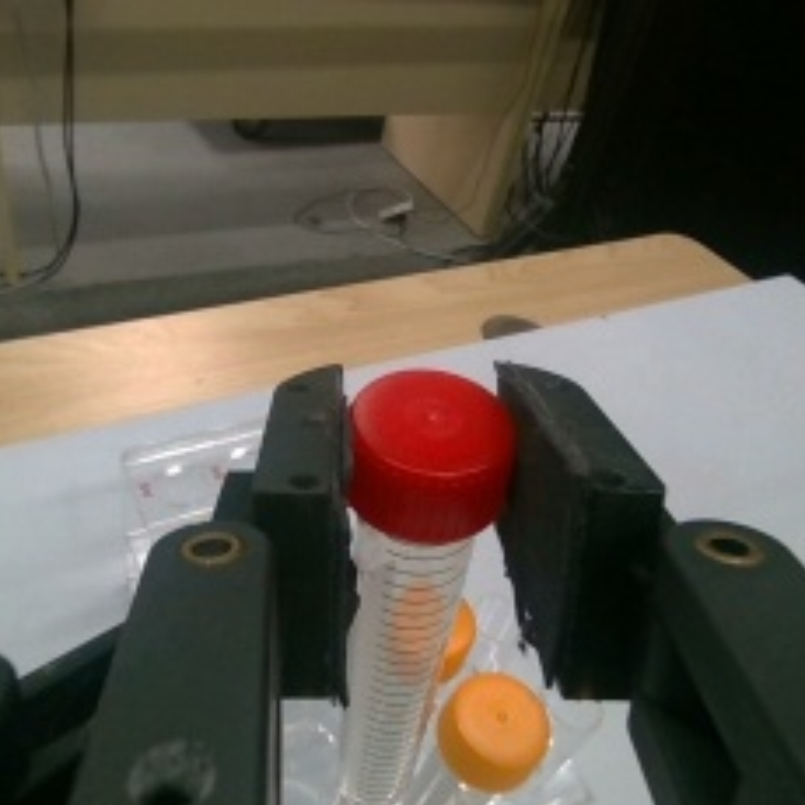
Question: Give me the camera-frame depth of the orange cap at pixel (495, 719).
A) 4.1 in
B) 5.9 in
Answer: B)

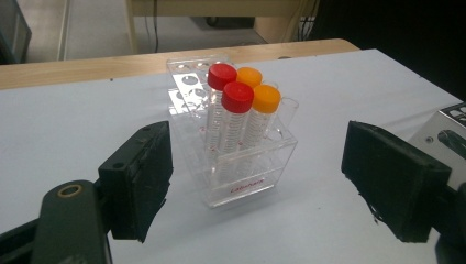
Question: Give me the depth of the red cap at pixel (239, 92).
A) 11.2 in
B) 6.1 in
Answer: B)

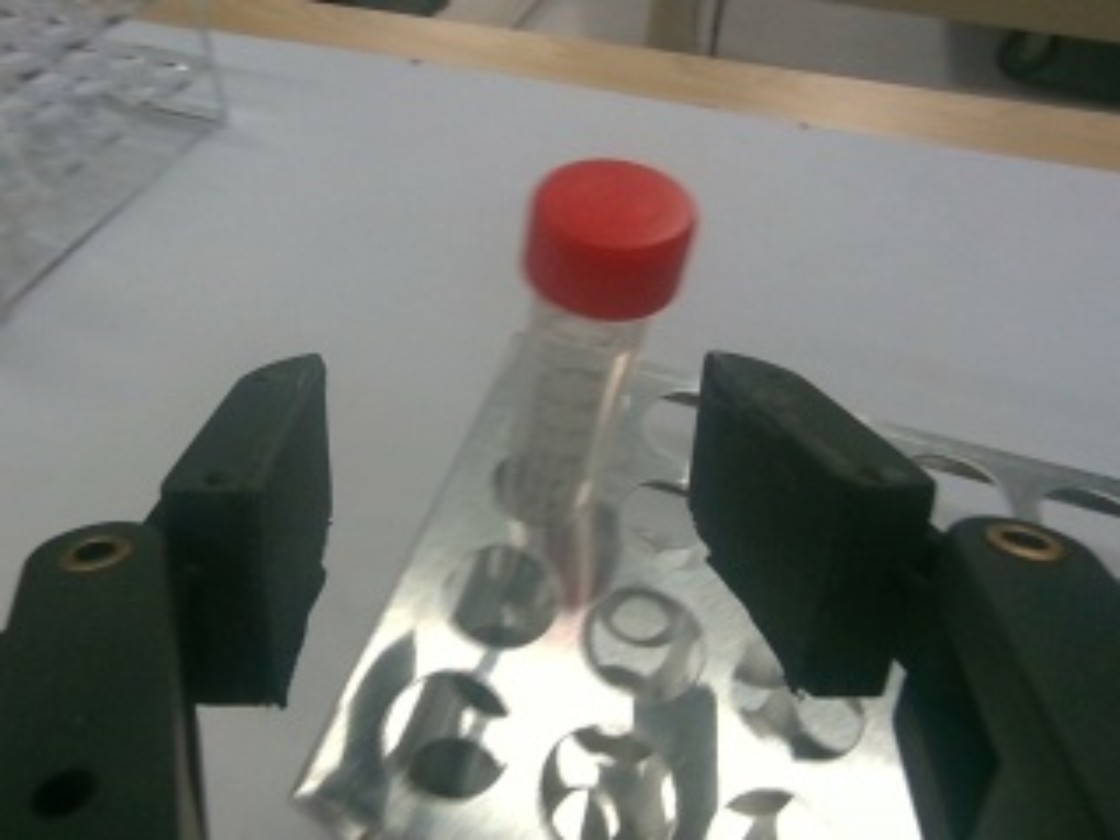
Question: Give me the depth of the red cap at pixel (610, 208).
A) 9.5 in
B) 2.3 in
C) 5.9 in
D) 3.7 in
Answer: D)

